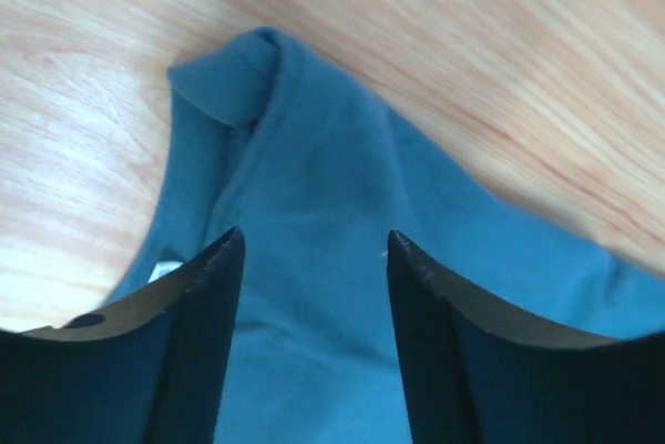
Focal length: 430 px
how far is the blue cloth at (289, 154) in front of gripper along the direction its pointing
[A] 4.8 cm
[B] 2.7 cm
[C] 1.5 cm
[B] 2.7 cm
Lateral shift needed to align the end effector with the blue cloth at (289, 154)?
0.9 cm to the left
